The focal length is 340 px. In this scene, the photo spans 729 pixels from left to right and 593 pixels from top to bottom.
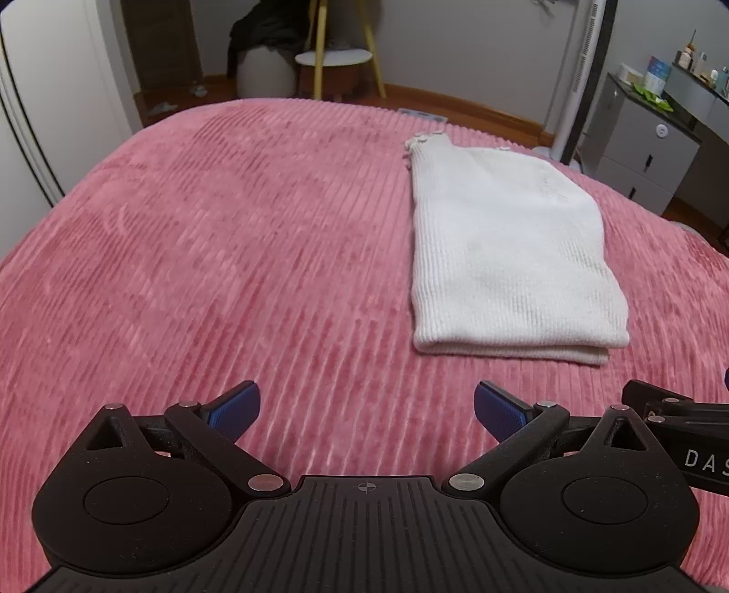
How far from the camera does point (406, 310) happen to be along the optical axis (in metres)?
0.29

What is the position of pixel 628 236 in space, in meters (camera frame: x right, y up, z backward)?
(0.351, 0.089, -0.348)

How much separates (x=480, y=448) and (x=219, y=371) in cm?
20.8

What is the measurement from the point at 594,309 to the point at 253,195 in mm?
383

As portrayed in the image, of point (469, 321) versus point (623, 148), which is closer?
point (469, 321)

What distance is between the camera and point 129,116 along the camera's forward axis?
40.01 inches

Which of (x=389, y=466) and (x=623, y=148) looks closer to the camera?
(x=389, y=466)

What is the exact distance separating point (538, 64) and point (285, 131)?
1.49 metres

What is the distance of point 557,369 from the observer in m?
0.25

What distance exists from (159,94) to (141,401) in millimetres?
3026

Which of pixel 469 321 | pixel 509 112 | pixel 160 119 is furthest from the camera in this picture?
pixel 160 119

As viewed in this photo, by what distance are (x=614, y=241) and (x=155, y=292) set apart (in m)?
0.53

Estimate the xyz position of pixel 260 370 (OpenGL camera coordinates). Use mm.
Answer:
(-81, -52, -255)

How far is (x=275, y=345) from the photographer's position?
0.880ft

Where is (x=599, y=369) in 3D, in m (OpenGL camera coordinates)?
(0.210, -0.059, -0.250)

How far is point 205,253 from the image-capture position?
12.92 inches

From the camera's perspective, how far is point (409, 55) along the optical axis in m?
1.42

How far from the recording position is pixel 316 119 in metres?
0.48

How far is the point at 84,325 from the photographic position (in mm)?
278

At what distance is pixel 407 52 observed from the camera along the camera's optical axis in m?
1.40

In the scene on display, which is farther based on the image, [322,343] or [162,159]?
[162,159]

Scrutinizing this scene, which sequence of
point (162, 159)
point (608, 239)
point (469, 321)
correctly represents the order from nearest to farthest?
point (469, 321)
point (608, 239)
point (162, 159)

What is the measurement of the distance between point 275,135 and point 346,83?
1.35m
